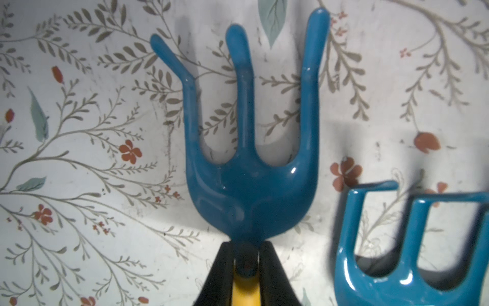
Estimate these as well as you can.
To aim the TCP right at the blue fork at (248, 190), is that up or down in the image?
Up.

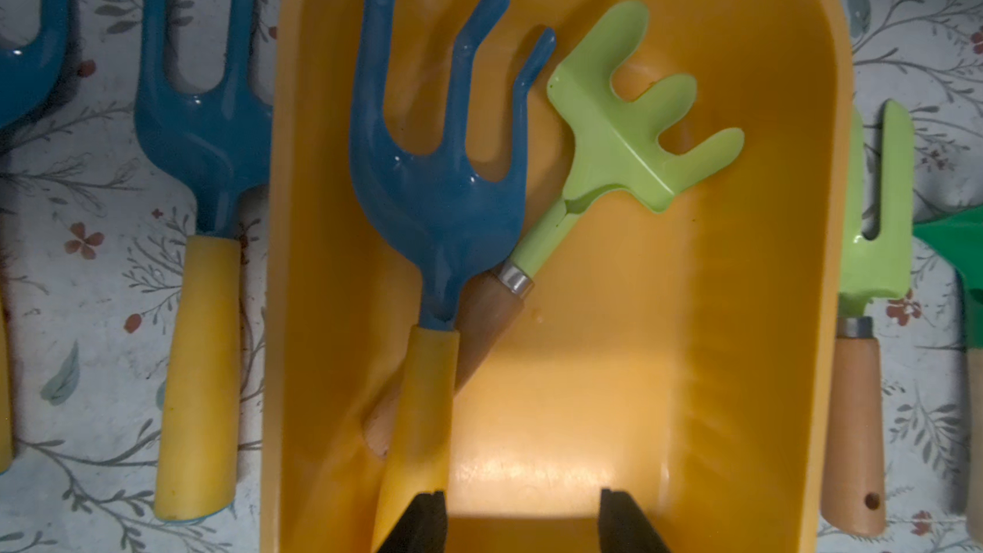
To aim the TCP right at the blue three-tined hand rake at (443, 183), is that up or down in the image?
Up.

